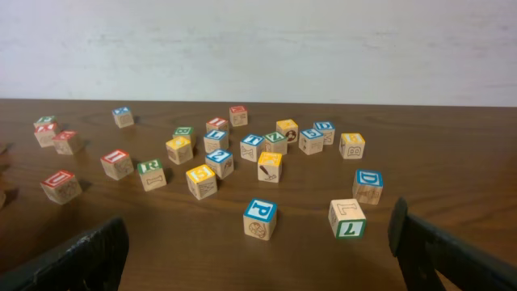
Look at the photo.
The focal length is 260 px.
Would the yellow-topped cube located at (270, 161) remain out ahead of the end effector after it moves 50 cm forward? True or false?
false
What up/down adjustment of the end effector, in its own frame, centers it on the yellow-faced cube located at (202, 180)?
In the gripper's frame, the vertical correction needed to align with the yellow-faced cube located at (202, 180) is 111 mm down.
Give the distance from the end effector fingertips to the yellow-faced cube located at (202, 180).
The fingertips are 252 mm from the yellow-faced cube located at (202, 180).
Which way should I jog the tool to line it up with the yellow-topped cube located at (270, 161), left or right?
Right, as far as I can tell.
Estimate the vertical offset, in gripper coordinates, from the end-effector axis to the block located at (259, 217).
The gripper's vertical error to the block located at (259, 217), expressed in its own frame, is 117 mm down.
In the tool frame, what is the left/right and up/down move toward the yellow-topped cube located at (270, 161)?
To center the yellow-topped cube located at (270, 161) on the tool axis, the gripper moves 18 mm to the right and 103 mm down.
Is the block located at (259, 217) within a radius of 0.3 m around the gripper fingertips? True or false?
true
